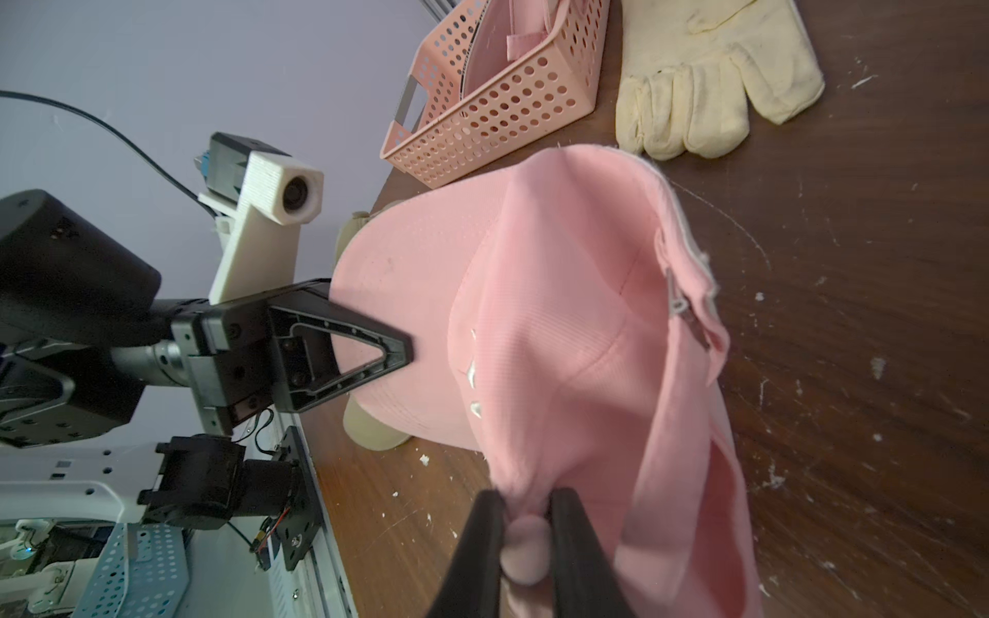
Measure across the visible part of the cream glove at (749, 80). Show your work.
True span ≈ 15.0 cm
Endpoints: (621, 80), (822, 80)
Span in the image = 822 - 621 = 201 px
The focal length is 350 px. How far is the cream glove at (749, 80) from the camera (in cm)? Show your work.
Depth = focal length * true span / span in the image = 350 * 15.0 / 201 = 26.1 cm
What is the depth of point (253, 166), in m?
0.18
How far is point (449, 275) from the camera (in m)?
0.19
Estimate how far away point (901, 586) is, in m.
0.14
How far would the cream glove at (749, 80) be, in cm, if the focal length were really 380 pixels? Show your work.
Depth = focal length * true span / span in the image = 380 * 15.0 / 201 = 28.4 cm
